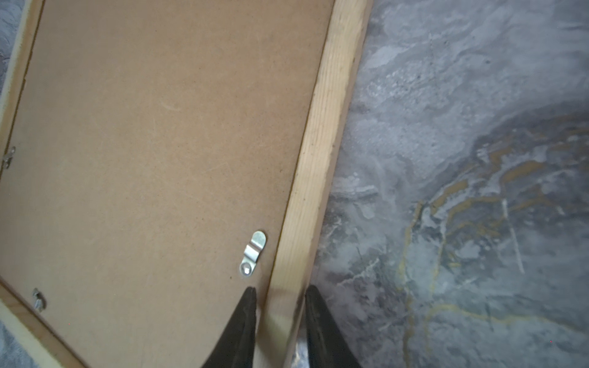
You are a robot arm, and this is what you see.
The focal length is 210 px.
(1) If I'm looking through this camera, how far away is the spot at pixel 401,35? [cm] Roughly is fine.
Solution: Roughly 10 cm.
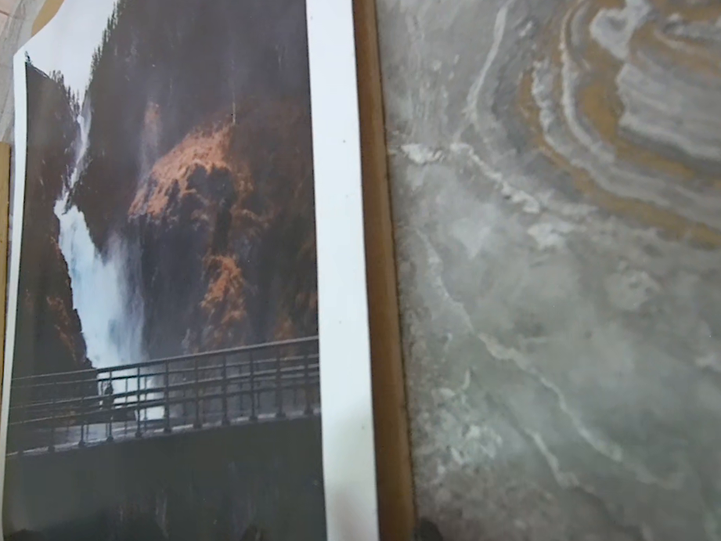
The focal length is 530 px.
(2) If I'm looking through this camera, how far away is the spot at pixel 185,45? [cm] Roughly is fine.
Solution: Roughly 17 cm.
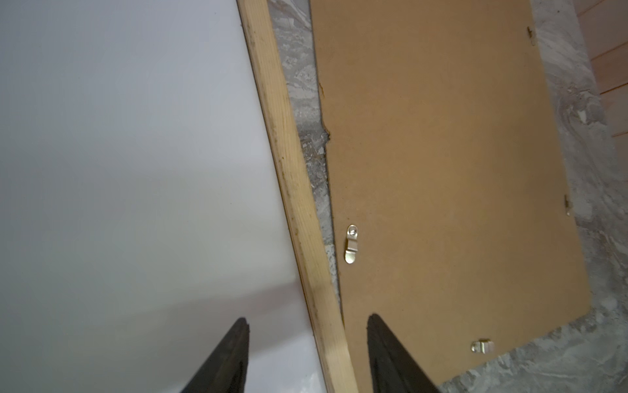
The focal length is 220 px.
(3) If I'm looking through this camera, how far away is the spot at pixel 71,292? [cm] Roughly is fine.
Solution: Roughly 10 cm.
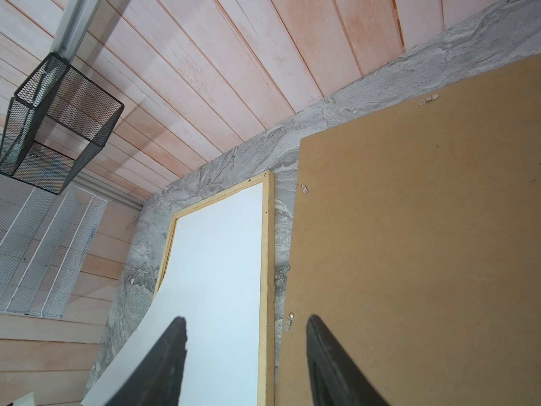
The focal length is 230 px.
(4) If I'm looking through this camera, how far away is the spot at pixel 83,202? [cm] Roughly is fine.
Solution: Roughly 63 cm.
